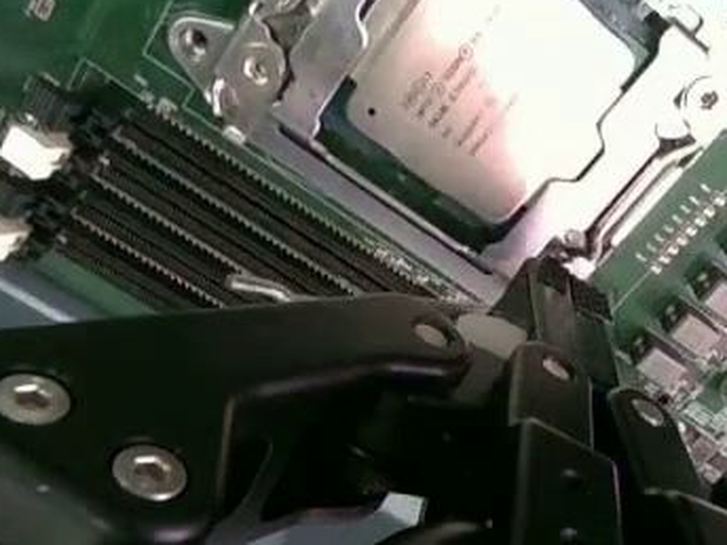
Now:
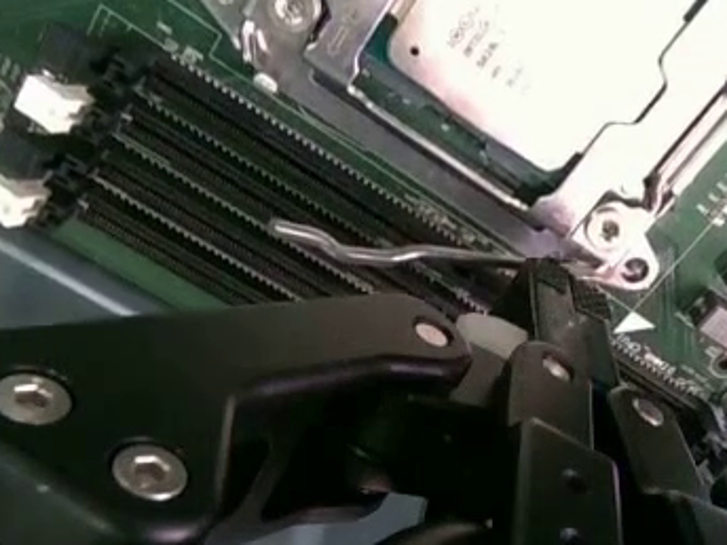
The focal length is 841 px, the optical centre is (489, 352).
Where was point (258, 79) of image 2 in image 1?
[228, 130]
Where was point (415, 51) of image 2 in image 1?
[372, 112]
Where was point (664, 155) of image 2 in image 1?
[604, 209]
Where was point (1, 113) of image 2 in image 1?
out of view
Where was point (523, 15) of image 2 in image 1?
[472, 82]
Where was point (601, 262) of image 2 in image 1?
hidden
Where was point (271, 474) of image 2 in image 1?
on the gripper
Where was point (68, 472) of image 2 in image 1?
on the gripper
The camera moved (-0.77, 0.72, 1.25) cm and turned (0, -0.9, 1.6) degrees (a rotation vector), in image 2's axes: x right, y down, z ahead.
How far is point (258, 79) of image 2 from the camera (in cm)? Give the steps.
Match in image 1: (228, 130)
Lens distortion: small
Corrected for the turn = (228, 130) rotated by (0, 0.9, -1.6) degrees = (236, 138)
Parallax in y = 138 - 79 = 59 px
Pixels from centre = 138 - 352 = -214 px
Depth = (focal length × move down - pixels from centre × move ahead) / parallax = (841 × 0.72 - (-214) × 1.25) / 59 = (605.52 - (-267.5)) / 59 = 873.02 / 59 = 14.8 cm
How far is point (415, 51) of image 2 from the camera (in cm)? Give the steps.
Match in image 1: (372, 112)
Lens distortion: small
Corrected for the turn = (372, 112) rotated by (0, 0.9, -1.6) degrees = (379, 116)
Parallax in y = 116 - 51 = 65 px
Pixels from centre = 116 - 352 = -236 px
Depth = (focal length × move down - pixels from centre × move ahead) / parallax = (841 × 0.72 - (-236) × 1.25) / 65 = (605.52 - (-295)) / 65 = 900.52 / 65 = 13.9 cm
